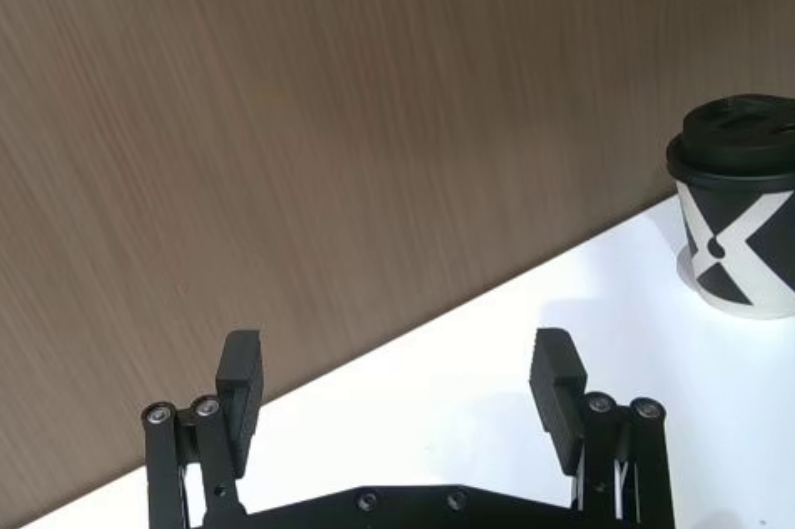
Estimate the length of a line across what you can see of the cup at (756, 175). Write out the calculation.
Physical size ~ 12.2 cm
Edges: (717, 307), (780, 98)
Size in the image = sqrt((780 - 717)**2 + (307 - 98)**2) = 218 px
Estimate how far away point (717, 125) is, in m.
0.350
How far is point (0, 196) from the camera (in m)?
0.320
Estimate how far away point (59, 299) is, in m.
0.347
